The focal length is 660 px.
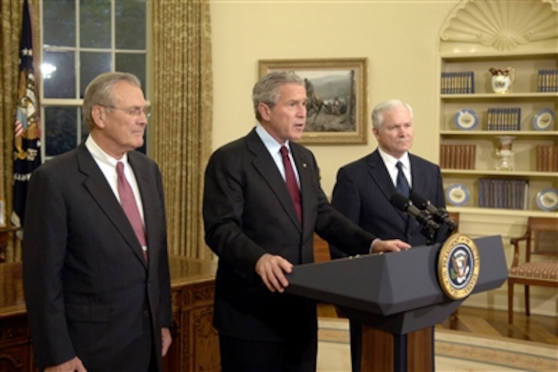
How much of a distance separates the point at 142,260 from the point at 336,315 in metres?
3.61

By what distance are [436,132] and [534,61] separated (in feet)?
3.64

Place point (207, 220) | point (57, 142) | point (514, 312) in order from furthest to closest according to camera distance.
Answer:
point (57, 142) > point (514, 312) > point (207, 220)

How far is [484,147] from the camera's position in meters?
6.36

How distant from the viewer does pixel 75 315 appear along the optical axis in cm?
196

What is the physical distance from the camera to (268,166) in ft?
7.46

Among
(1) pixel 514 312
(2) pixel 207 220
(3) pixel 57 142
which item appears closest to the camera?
(2) pixel 207 220

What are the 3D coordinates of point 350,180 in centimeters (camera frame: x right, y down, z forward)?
(32, -2, 300)

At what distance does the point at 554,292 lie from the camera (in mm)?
5781

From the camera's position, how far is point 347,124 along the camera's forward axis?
6.50 metres

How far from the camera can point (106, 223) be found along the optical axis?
1993mm

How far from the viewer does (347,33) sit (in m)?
6.43

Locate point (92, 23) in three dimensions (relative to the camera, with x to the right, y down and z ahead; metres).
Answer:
(-1.94, -1.70, 6.89)

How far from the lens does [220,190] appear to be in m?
2.21

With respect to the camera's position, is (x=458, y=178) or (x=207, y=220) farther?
(x=458, y=178)

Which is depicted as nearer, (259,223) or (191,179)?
(259,223)

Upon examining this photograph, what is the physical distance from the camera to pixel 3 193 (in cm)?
636

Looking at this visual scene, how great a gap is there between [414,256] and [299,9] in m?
5.24

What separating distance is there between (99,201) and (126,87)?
0.37 metres

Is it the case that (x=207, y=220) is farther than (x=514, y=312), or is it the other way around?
(x=514, y=312)

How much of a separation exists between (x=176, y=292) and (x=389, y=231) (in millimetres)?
1230

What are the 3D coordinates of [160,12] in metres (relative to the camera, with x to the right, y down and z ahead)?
(-1.18, -1.74, 6.58)

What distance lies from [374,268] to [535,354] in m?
3.33
